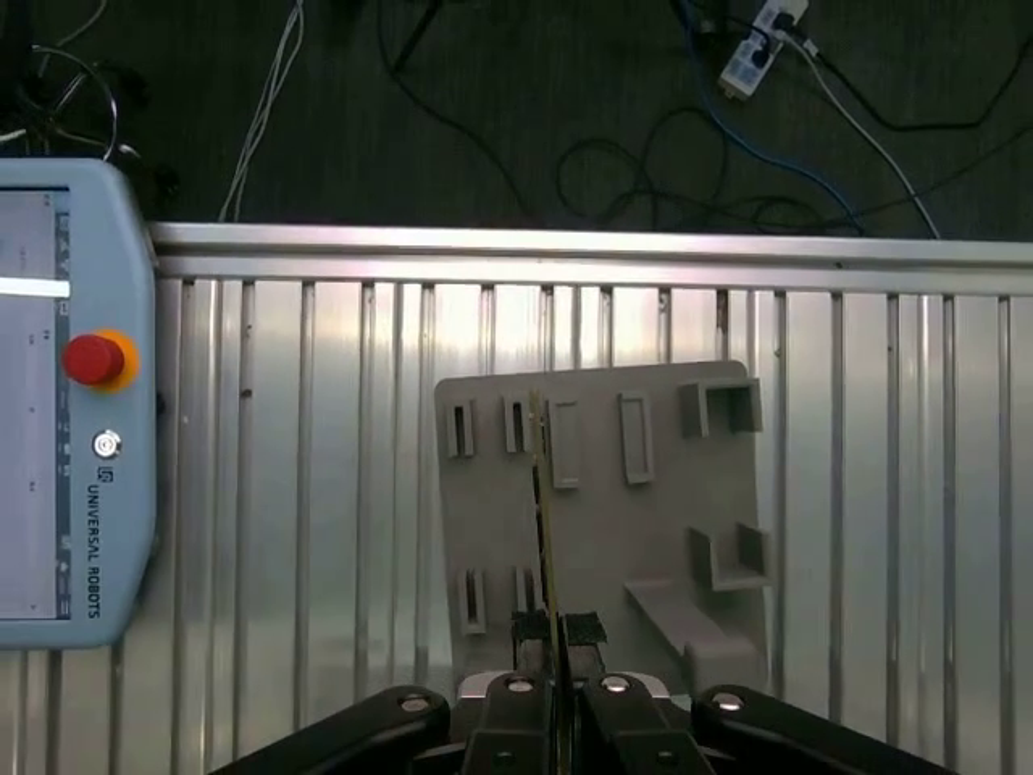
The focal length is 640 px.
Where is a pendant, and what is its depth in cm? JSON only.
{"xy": [66, 486], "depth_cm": 38.2}
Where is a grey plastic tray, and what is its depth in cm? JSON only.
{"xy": [646, 532], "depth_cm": 41.9}
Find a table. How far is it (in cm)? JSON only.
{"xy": [323, 486], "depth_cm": 42.1}
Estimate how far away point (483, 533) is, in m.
0.415
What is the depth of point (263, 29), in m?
1.289
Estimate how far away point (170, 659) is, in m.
0.414
